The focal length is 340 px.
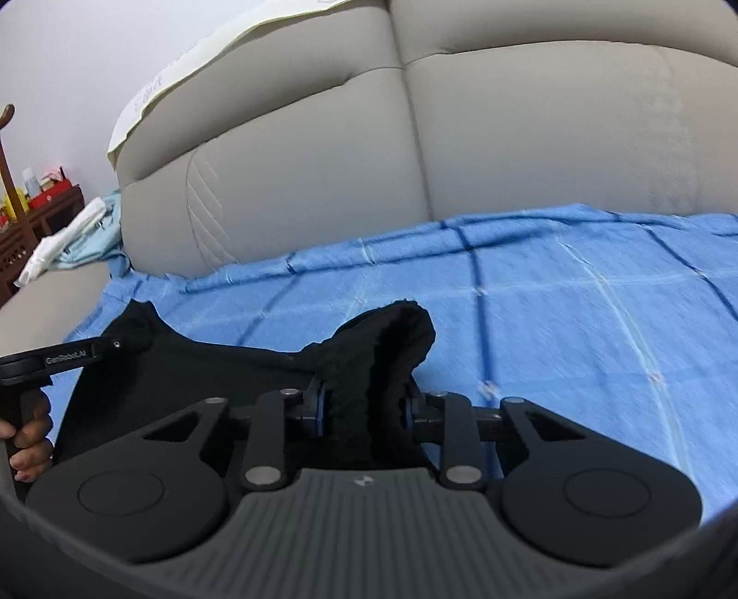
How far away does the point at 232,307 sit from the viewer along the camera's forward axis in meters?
0.407

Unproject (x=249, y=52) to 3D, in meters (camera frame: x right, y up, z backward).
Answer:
(-0.190, 0.402, -0.441)

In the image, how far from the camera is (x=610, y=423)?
0.132 metres

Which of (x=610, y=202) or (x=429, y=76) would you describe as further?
(x=429, y=76)

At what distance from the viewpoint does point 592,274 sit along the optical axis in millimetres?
249

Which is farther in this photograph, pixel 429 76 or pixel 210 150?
pixel 210 150

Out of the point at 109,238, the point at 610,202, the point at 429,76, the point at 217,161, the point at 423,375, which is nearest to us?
the point at 423,375

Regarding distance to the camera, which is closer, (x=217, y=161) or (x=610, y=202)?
(x=610, y=202)

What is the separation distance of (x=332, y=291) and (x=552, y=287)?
0.220m

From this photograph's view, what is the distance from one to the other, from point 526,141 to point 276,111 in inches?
14.63

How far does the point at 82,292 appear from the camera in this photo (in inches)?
22.48

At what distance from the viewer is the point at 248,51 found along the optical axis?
0.440 m

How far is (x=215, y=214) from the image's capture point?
524 mm

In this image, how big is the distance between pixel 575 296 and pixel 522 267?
0.074 metres

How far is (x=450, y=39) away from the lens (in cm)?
36.9

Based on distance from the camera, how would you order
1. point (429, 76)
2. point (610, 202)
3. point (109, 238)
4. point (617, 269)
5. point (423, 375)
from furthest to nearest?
point (109, 238) → point (429, 76) → point (610, 202) → point (617, 269) → point (423, 375)

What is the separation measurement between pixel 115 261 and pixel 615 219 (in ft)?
3.097

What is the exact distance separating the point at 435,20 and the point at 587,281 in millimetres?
403

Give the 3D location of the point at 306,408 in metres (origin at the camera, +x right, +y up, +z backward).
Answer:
(-0.017, -0.034, -0.097)

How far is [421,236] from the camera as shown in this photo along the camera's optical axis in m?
0.399

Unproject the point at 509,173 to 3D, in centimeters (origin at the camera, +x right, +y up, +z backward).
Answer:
(18.0, 15.0, -37.8)

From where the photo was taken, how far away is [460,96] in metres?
0.379

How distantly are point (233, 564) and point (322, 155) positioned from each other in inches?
18.92
